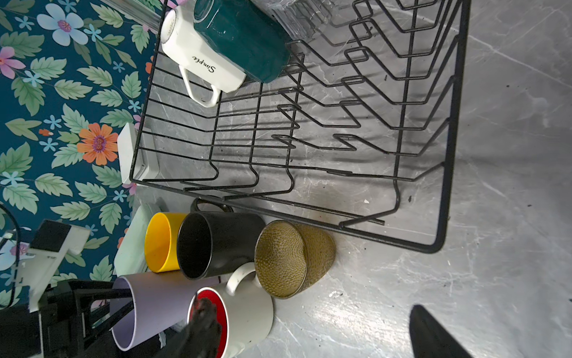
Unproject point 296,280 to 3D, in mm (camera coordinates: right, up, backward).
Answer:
(15, -112, -284)

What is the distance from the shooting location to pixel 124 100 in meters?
0.758

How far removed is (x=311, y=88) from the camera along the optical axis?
350mm

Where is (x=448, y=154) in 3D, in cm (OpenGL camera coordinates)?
(9.7, 1.4, -13.5)

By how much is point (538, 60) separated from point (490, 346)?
9.43 inches

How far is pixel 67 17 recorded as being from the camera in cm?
67.0

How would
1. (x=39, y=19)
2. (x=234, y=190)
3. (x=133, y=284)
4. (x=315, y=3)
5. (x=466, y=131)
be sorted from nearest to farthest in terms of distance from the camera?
(x=466, y=131) < (x=315, y=3) < (x=133, y=284) < (x=234, y=190) < (x=39, y=19)

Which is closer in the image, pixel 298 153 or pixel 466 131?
pixel 466 131

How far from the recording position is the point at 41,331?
11.25 inches

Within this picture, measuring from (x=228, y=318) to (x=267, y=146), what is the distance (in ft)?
0.728

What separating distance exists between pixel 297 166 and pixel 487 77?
0.233 meters

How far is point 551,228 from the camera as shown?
174mm

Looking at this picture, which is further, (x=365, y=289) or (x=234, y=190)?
(x=234, y=190)

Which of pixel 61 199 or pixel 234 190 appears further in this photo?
pixel 61 199

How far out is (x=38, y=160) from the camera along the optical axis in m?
0.630

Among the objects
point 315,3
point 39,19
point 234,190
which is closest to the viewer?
point 315,3

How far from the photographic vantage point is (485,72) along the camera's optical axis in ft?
0.712

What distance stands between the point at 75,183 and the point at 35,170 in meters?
0.072

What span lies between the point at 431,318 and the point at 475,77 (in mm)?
244

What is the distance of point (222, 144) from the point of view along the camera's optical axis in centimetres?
47.2

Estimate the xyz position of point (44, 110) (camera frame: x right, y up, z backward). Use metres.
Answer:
(-0.567, 0.152, -0.639)

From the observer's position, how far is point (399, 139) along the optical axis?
259 millimetres

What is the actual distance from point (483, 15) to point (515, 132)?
0.119 meters
